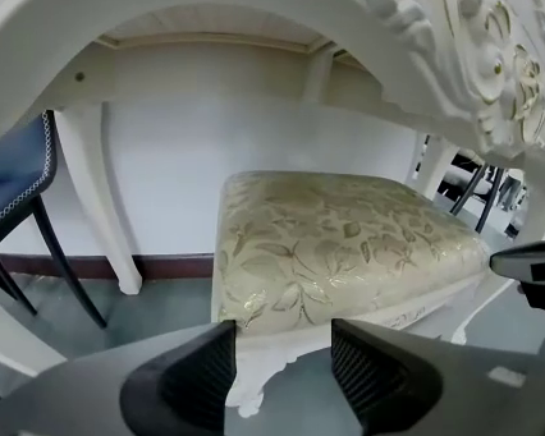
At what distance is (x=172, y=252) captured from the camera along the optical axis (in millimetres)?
563

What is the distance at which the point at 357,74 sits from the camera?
387mm

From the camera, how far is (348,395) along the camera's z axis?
0.065 metres

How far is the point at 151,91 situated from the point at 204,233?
38.3cm

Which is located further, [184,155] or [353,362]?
[184,155]

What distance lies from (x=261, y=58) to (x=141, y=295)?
723mm

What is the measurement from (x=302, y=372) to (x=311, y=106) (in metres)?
0.643

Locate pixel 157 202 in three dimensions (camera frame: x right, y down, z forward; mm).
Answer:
(-302, -43, 471)

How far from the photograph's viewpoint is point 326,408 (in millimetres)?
310

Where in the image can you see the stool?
[329,242]

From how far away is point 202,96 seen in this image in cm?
36.6

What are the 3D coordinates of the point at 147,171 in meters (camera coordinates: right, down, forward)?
(-0.303, -0.115, 0.424)

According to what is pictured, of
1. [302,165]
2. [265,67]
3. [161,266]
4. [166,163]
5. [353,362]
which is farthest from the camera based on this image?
[161,266]

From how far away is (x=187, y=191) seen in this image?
47.3cm

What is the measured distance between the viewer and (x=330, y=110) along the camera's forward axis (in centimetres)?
43.0

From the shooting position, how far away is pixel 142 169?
0.417 m

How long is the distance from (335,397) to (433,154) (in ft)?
2.332

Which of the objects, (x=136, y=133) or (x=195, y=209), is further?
(x=195, y=209)
